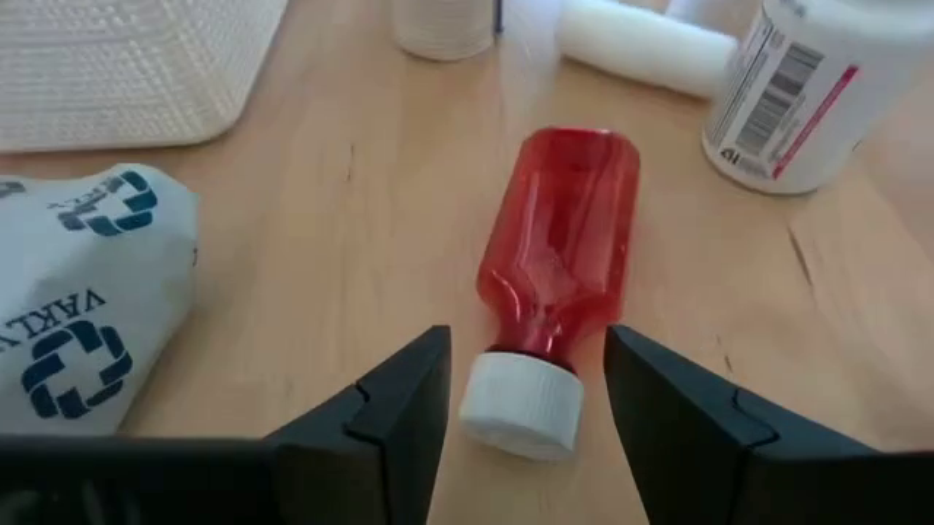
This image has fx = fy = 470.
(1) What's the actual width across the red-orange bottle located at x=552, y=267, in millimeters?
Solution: roughly 41 millimeters
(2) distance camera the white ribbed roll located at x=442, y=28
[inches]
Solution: Maybe 8.9 inches.
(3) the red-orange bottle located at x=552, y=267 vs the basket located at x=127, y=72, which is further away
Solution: The basket, it's more distant.
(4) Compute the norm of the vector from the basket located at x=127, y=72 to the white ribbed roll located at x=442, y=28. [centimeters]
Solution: My estimate is 13.2 centimeters.
